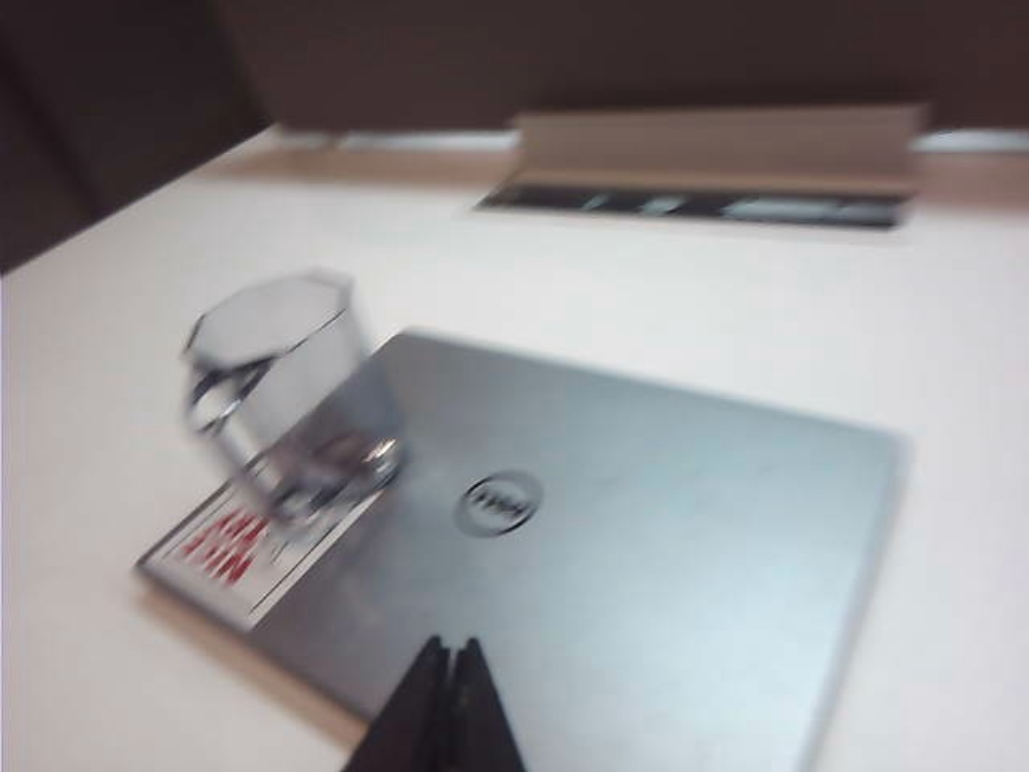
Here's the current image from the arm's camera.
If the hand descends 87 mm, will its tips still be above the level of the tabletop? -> yes
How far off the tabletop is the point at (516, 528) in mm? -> ~20 mm
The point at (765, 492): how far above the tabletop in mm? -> ~21 mm
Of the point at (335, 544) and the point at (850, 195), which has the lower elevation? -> the point at (850, 195)
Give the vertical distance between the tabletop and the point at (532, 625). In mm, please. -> ~20 mm
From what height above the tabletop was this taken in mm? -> ~279 mm
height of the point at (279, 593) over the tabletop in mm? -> ~20 mm
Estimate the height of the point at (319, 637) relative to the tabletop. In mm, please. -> ~20 mm
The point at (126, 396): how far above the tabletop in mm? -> ~0 mm
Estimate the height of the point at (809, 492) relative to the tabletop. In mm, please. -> ~21 mm
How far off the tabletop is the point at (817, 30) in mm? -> ~106 mm
